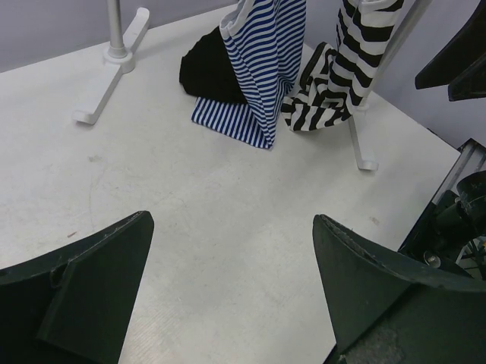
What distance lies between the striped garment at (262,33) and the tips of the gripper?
32.7 centimeters.
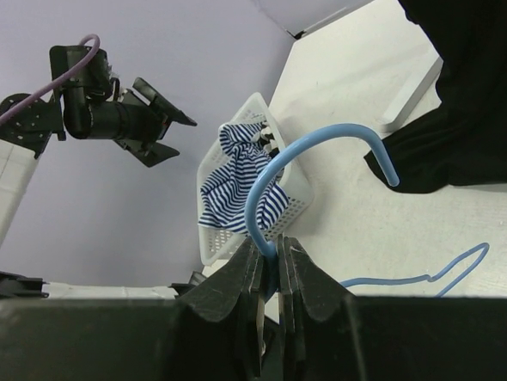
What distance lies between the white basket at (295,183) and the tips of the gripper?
40.6 centimeters.
